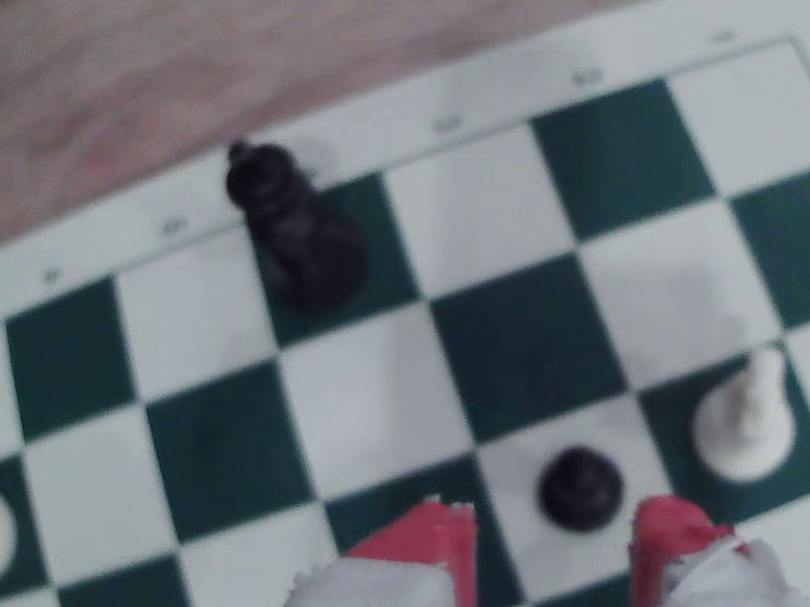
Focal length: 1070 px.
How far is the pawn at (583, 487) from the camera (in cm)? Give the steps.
Actual size ≈ 1.9 cm
Endpoints: (549, 521), (611, 460)
Size in the image = √((611 - 549)² + (521 - 460)²) = 87 px
Depth = focal length × actual size / size in the image = 1070 × 1.9 / 87 = 23.4 cm
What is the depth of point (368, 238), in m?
0.257
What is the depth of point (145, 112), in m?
0.275
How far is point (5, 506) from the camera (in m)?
0.237
